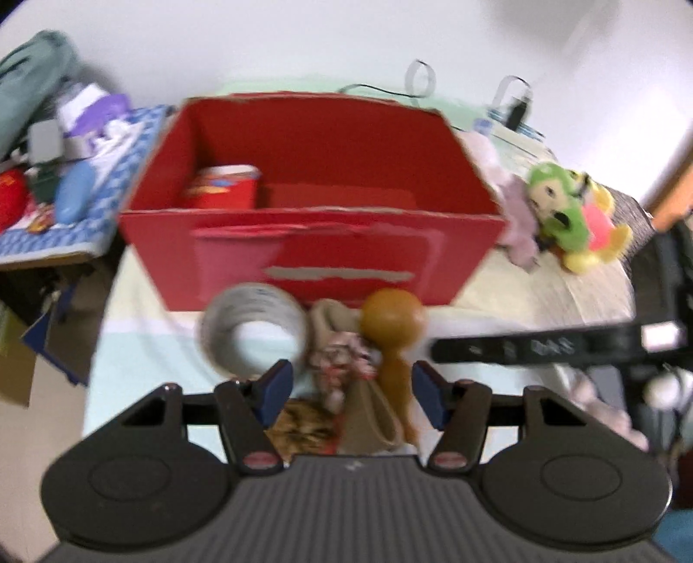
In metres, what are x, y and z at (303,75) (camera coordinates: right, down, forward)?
(-0.121, -0.478, 0.607)

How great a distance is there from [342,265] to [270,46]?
23.73 inches

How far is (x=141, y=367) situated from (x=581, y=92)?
3.686ft

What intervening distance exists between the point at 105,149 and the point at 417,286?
58.3 cm

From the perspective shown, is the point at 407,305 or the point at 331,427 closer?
the point at 331,427

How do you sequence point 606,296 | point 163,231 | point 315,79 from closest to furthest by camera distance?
point 163,231 < point 606,296 < point 315,79

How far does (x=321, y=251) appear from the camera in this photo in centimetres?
23.3

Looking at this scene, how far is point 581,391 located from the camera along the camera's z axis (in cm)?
15.7

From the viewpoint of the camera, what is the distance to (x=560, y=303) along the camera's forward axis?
1.219ft

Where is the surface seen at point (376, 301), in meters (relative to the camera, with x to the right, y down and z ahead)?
(0.016, 0.011, 0.262)

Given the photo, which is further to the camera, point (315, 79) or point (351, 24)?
point (315, 79)

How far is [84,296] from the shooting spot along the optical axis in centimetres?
68.3

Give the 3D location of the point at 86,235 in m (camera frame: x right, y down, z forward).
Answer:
(-0.368, -0.071, 0.318)

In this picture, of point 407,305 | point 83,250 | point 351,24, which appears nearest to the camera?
point 407,305

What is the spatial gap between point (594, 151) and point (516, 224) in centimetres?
84.0

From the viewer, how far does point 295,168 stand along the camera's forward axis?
0.38 metres

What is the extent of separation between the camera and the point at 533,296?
36.9 cm

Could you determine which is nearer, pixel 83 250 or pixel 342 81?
pixel 83 250

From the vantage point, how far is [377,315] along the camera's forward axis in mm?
255

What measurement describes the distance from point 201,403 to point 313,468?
0.05 m

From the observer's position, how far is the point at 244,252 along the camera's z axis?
0.732ft

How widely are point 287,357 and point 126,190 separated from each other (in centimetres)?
38.5

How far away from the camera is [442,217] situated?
8.65 inches
